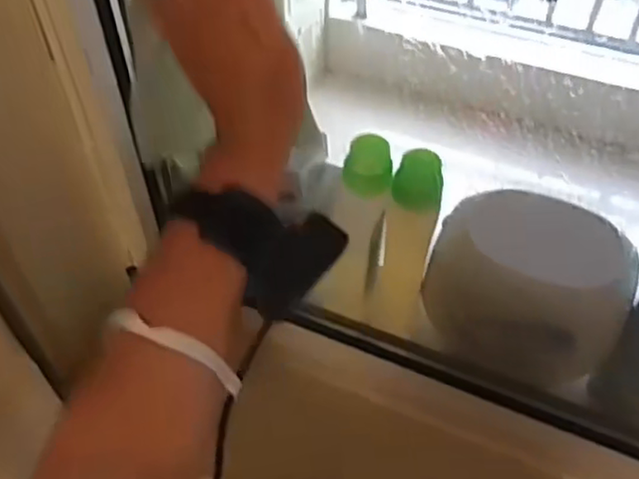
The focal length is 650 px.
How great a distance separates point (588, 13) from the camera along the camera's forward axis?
2.256 m

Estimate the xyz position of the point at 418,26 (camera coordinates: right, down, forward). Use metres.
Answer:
(0.390, -0.837, 2.577)

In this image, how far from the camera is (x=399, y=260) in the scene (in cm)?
58.3

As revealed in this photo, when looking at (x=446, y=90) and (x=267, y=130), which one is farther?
(x=446, y=90)

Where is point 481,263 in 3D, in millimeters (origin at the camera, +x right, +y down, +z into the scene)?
(134, 19, 542)

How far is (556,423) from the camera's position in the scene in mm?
589

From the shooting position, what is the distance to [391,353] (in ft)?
2.042

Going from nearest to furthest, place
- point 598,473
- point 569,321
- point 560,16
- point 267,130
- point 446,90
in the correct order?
point 267,130, point 569,321, point 598,473, point 560,16, point 446,90

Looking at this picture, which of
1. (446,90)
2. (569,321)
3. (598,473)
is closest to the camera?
(569,321)

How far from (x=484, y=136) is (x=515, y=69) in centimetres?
31.1

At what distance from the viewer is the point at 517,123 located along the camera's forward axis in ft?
8.640

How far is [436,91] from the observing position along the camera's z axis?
2741 millimetres

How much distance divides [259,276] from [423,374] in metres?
0.276

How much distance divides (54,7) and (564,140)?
2482mm

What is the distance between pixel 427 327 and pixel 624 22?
1.994m

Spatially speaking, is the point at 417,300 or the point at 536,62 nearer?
the point at 417,300

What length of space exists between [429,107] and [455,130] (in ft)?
0.482

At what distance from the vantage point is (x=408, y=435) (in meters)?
0.614

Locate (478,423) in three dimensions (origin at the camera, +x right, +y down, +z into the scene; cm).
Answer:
(14.5, 16.9, 60.2)

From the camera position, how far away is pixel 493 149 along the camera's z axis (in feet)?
9.068

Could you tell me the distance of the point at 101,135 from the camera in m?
0.506

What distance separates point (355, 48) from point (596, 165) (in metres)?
1.074

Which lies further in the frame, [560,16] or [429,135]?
[429,135]
